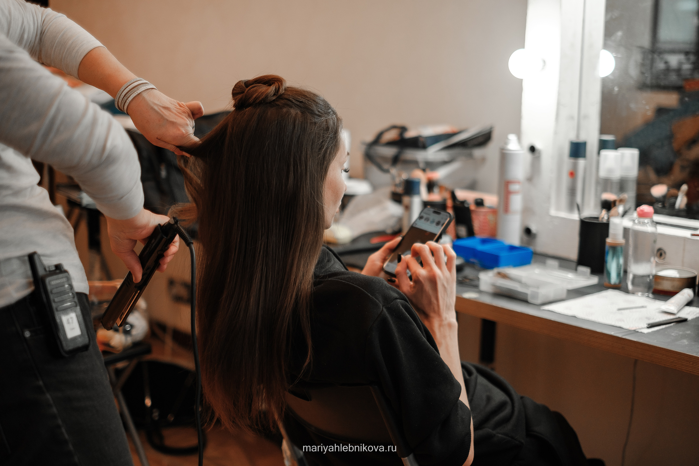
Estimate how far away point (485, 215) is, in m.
2.478
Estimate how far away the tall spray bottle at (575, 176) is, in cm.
230.9
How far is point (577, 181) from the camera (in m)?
2.291
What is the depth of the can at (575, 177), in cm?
230.9
